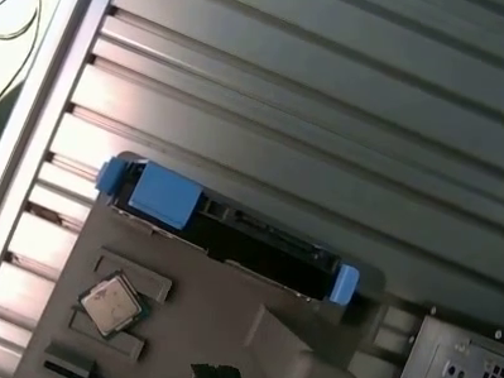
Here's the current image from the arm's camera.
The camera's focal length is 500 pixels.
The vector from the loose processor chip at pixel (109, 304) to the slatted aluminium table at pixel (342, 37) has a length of 26.3 cm.
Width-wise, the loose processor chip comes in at 3.6 cm.
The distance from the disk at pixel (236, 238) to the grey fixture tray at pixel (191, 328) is 16.5 cm.
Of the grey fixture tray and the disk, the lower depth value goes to the disk.
